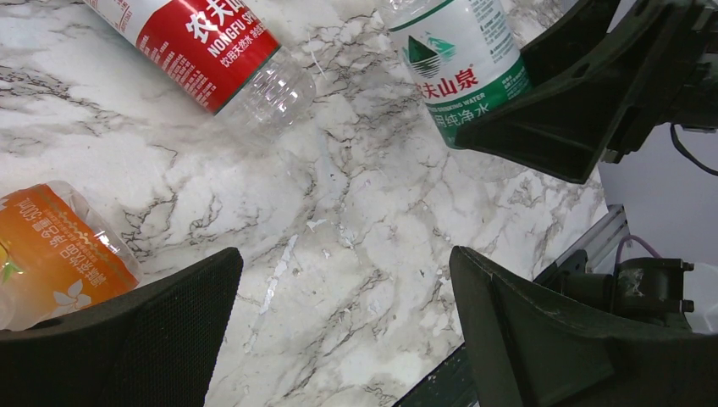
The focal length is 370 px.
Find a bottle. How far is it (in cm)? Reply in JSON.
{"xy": [452, 38], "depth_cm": 20.2}
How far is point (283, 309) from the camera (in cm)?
26.8
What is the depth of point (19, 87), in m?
0.19
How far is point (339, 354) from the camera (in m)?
0.29
